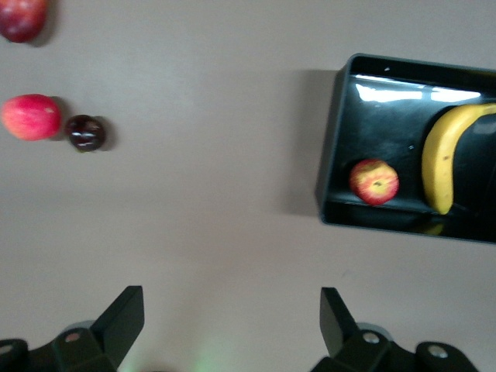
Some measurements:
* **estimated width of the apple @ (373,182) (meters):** 0.075
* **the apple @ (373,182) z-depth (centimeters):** 46.2
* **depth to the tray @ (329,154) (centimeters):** 42.7
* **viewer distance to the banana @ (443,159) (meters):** 0.473
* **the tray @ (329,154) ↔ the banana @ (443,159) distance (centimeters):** 19.9
